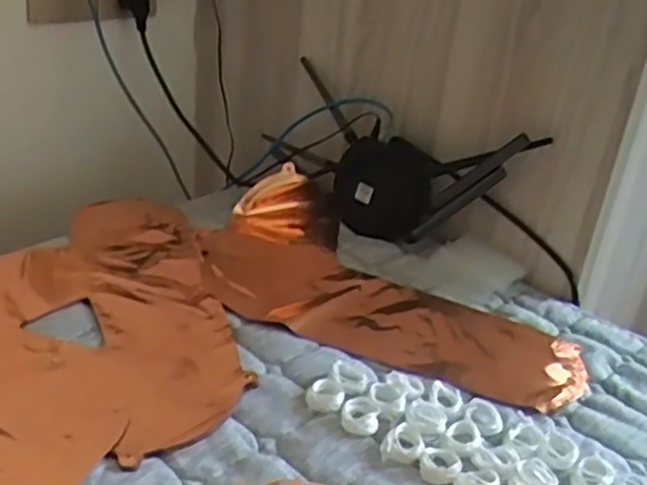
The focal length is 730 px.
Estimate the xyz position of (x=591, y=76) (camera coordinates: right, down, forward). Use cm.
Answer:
(24.1, -14.9, 65.8)

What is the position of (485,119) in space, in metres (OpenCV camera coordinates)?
(0.166, -0.126, 0.749)

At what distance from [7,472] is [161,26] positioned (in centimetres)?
69.0

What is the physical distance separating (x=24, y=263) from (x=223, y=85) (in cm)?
39.6

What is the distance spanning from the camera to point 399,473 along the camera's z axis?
0.506 metres

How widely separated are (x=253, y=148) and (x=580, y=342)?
19.02 inches

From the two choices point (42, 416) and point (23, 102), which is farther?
point (23, 102)

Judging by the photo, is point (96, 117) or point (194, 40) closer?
point (96, 117)

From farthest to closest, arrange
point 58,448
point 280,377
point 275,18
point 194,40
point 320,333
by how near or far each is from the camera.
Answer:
point 194,40 > point 275,18 > point 320,333 > point 280,377 > point 58,448

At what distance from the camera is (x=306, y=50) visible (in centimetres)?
87.7

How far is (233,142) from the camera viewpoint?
977 mm

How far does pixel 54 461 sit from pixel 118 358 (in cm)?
10.9

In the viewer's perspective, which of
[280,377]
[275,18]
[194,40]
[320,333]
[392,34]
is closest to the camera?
[280,377]

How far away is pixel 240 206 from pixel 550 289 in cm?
34.1

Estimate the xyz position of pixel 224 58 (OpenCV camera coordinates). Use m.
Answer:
(-0.130, -0.242, 0.971)

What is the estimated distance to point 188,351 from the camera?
60.4 centimetres

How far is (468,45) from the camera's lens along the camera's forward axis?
733mm

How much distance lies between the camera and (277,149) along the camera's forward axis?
2.997 feet

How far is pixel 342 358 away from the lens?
0.610m

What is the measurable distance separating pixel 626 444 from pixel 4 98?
72.2cm

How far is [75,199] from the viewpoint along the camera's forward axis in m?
0.861

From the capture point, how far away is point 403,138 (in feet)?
2.698

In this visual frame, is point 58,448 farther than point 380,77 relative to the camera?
No
